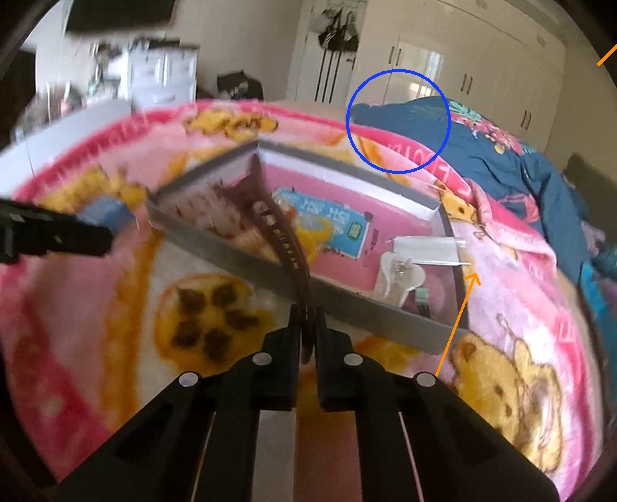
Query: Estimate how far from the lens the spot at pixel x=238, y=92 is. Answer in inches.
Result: around 65.3 inches
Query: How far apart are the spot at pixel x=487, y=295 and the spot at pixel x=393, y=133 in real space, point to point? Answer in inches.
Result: around 16.9 inches
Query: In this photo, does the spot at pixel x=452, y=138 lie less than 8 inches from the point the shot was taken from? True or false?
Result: false
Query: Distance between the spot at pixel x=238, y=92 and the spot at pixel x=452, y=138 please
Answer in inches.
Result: around 75.8 inches
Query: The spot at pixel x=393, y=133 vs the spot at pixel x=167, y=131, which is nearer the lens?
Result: the spot at pixel x=167, y=131
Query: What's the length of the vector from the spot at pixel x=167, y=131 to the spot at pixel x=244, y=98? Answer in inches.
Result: around 68.9 inches
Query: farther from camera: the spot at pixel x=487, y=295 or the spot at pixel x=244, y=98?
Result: the spot at pixel x=244, y=98
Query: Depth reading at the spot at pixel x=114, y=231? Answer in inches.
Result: around 4.3 inches
